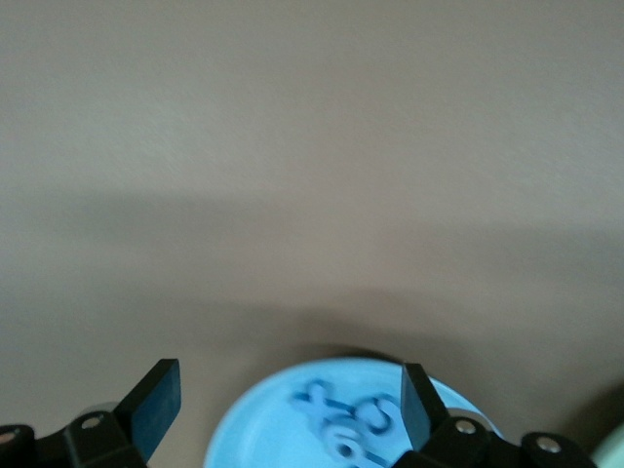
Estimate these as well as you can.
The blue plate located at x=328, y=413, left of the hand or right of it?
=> right
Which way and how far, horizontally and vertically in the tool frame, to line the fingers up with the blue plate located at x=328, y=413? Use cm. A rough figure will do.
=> 2 to the right, 6 down
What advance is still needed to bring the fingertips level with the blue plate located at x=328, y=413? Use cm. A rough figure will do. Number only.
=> 7
